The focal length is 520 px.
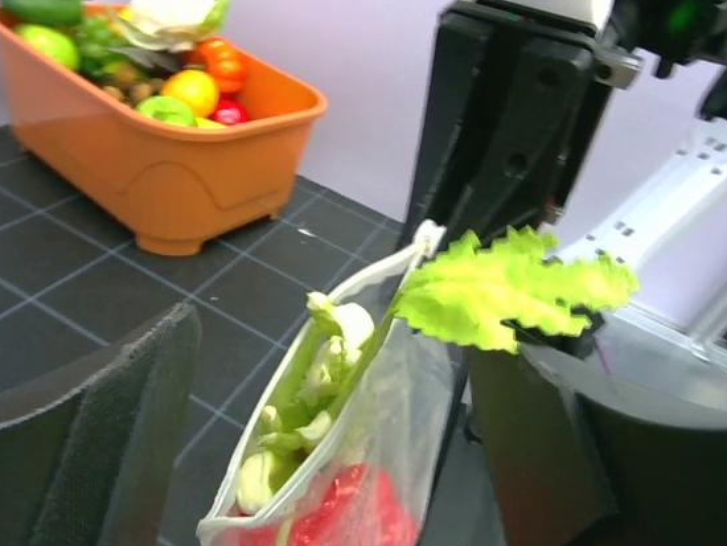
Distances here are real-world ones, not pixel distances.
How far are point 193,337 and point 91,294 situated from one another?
16.58 inches

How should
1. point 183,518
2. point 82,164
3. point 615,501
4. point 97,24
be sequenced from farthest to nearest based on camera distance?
1. point 97,24
2. point 82,164
3. point 183,518
4. point 615,501

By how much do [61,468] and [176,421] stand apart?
54 millimetres

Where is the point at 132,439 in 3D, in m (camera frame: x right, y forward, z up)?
(-0.045, 0.099, -0.032)

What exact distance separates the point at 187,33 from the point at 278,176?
0.734 ft

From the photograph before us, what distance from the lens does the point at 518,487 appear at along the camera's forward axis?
0.352ft

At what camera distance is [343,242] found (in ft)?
2.341

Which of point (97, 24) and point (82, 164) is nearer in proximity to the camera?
point (82, 164)

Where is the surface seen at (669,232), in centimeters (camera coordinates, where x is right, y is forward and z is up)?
(26.6, 45.7, 3.6)

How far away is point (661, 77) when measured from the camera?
0.288 metres

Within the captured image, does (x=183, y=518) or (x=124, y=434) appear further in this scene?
(x=183, y=518)

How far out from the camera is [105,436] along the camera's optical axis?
0.285 ft

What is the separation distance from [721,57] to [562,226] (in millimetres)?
508

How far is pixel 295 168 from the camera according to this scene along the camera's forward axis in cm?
65.9

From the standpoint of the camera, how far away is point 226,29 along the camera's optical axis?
31.20 inches

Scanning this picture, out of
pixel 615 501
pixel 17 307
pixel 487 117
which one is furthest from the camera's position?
pixel 17 307

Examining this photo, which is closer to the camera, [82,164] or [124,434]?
[124,434]

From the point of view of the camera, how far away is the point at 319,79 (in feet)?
2.553

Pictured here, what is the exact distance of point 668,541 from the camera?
2.57 inches

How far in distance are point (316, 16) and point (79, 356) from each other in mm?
561

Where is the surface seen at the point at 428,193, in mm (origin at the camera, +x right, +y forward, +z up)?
(27, 214, 33)

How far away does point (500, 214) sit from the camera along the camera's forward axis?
0.207 meters

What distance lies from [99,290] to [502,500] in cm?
49.1
